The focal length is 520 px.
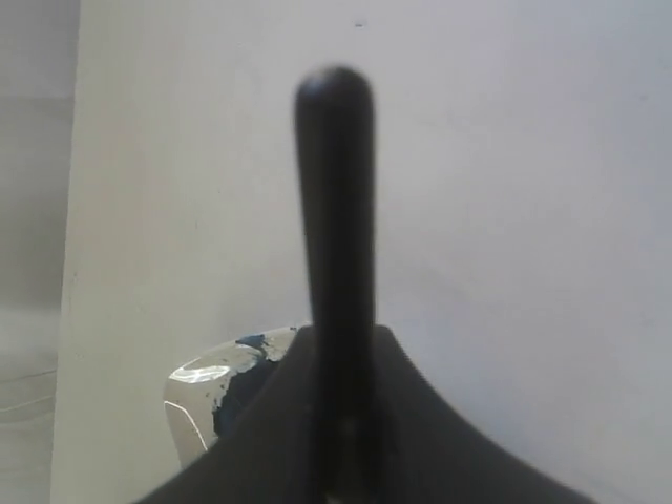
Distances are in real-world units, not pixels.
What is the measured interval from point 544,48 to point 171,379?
0.28 metres

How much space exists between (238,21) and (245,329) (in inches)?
6.87

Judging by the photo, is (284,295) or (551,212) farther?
(284,295)

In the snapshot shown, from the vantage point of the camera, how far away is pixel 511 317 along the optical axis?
0.584ft

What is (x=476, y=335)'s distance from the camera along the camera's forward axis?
18.9 centimetres

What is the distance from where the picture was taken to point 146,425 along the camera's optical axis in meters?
0.44

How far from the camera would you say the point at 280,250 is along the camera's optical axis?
0.27 m

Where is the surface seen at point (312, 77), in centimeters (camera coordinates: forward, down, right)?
(23.8, -7.0, -1.0)

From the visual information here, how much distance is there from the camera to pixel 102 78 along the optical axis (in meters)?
0.44

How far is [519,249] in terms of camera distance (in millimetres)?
173

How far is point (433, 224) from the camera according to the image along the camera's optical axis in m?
0.20

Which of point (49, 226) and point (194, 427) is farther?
point (49, 226)

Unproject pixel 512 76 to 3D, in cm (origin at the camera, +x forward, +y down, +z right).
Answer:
(17.0, -5.0, 5.8)

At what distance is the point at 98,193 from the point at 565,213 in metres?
0.43

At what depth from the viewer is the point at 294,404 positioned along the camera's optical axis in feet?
0.28

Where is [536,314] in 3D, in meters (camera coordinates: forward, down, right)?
(0.171, 0.028, 0.066)

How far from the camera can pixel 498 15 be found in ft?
0.56

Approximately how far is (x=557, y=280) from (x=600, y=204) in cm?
2.7

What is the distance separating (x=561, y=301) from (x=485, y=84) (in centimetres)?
7.6

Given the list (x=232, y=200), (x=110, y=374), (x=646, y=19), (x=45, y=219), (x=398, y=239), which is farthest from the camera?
(x=45, y=219)

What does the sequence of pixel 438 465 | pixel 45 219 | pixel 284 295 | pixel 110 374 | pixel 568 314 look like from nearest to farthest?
pixel 438 465
pixel 568 314
pixel 284 295
pixel 110 374
pixel 45 219

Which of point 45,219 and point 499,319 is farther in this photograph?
point 45,219
